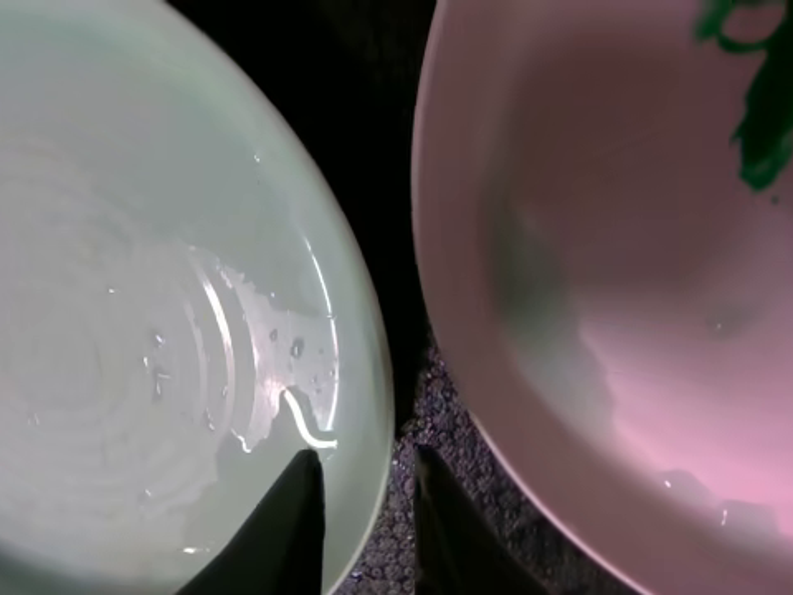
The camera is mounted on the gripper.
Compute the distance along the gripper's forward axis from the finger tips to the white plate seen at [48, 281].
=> 1.9 inches
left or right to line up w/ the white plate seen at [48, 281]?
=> Left
